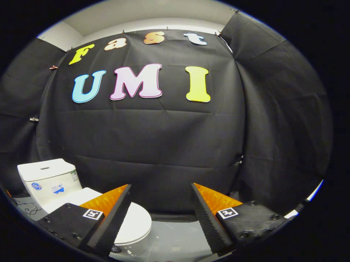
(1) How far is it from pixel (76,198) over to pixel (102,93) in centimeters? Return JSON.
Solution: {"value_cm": 81.3}
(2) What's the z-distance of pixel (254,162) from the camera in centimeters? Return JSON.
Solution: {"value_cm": 57.9}
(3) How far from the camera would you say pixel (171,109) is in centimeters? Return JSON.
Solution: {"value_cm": 72.5}
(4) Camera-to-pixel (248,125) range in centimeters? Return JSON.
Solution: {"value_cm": 68.0}
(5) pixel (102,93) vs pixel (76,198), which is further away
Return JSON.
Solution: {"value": "pixel (102,93)"}
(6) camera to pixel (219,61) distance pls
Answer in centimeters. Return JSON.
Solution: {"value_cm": 76.2}
